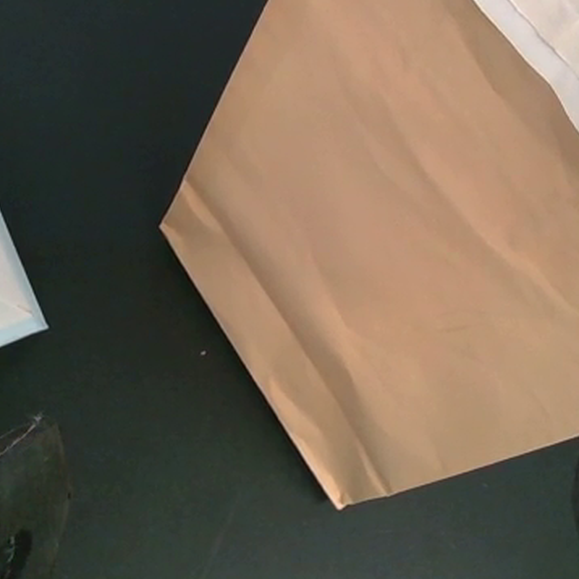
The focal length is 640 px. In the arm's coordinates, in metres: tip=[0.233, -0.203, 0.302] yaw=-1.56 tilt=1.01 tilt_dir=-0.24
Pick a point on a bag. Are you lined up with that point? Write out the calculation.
Bag: at (440, 288)
Going straight down, the gripper lands at: (120, 561)
Offset right in the picture ~ 0.084 m
Offset up in the picture ~ 0.086 m
Picture right, in the arm's axes = (cos(yaw), sin(yaw)) = (cos(-1.56), sin(-1.56)) = (0.011, -1.000)
Picture up, in the arm's axes = (-sin(yaw), cos(yaw)) = (1.000, 0.011)
Move = offset right * picture right + offset up * picture up = 0.084 * (0.011, -1.000) + 0.086 * (1.000, 0.011) = (0.087, -0.083) m
Target = tip + move = (0.233, -0.203) + (0.087, -0.083) = (0.320, -0.286) m
Distance to move = sqrt(0.087**2 + (-0.083)**2) = 0.120 m
Lined up (within 0.02 m)? 0.120 >= 0.02, so no
